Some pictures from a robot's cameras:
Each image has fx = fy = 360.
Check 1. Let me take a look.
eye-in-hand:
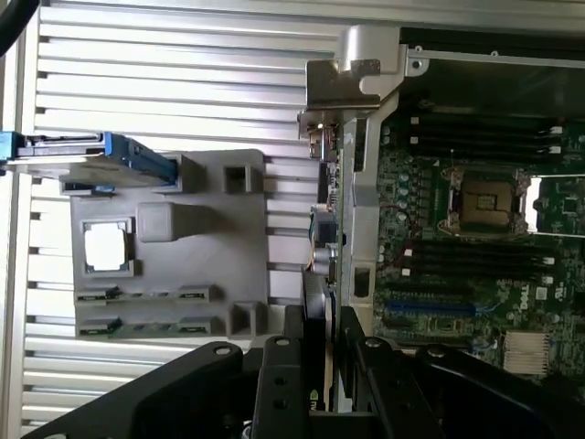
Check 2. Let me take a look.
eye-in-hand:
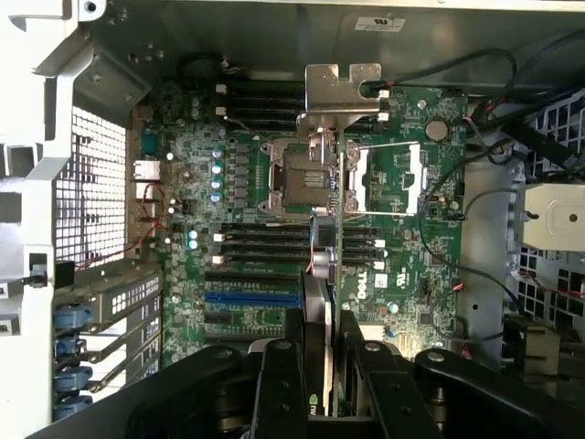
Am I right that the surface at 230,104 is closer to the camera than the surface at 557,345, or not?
No.
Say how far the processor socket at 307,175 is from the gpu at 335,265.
Roughly 20 cm.
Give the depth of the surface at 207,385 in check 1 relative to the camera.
Maybe 9 cm.
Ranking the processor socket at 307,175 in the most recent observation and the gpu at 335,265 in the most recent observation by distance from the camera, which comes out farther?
The processor socket is more distant.
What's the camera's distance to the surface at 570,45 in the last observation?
The depth is 23 cm.
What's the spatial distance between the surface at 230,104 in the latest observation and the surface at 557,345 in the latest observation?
They're about 33 cm apart.
